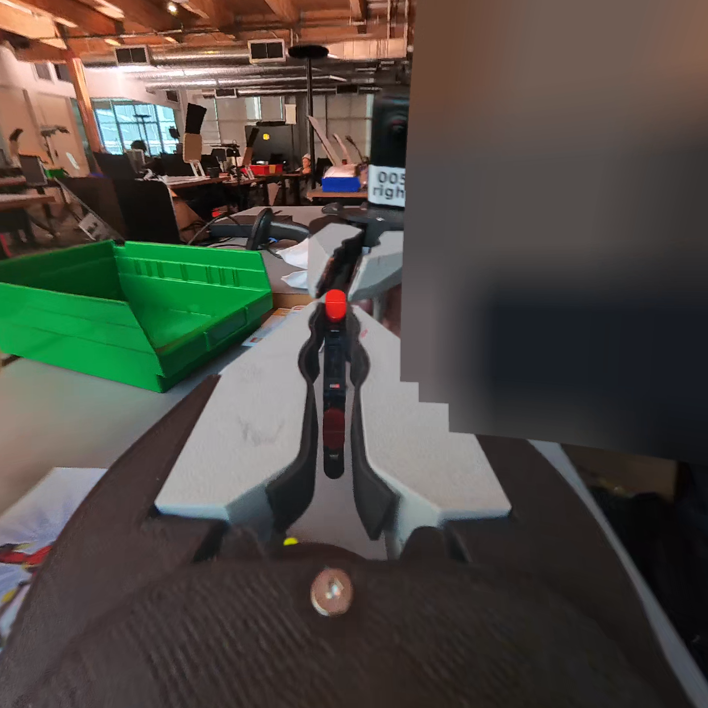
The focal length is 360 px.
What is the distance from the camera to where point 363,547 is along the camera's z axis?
220mm

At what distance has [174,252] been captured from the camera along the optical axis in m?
0.51

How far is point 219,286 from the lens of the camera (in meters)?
0.50

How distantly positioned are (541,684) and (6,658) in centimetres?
6.7

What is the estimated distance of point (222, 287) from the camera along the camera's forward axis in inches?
19.79

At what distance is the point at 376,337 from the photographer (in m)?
0.11

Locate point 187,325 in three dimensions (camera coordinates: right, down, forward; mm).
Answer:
(-238, -42, 501)

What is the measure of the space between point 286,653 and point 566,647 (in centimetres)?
3.5

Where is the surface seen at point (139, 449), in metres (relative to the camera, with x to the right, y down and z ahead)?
(-0.045, 0.020, 0.073)

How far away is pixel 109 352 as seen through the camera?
34.5cm

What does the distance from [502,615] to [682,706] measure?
0.85 inches

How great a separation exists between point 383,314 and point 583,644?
0.18 metres

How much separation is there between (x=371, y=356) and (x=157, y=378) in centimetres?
31.1

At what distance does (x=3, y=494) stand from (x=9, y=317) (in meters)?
0.23

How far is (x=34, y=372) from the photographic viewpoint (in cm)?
38.9

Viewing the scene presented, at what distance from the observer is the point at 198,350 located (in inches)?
14.47

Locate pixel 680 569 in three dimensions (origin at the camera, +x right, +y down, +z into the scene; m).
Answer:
(0.242, 0.160, 0.287)

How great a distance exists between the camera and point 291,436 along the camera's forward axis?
0.256ft
